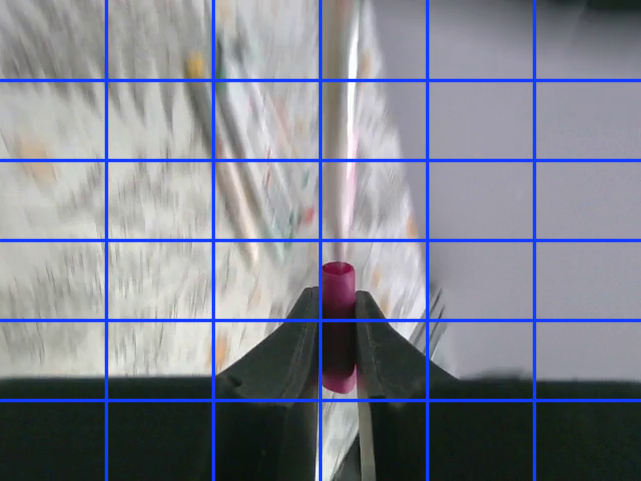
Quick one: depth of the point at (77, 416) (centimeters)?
3.3 centimeters
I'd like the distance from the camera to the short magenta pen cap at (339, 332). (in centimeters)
12.4 centimeters
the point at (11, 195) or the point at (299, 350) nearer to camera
the point at (299, 350)
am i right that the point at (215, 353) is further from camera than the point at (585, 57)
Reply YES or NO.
NO
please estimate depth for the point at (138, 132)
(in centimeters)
21.8 centimeters
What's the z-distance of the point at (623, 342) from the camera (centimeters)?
62.2 centimeters
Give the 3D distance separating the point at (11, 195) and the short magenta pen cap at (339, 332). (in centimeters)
13.2 centimeters
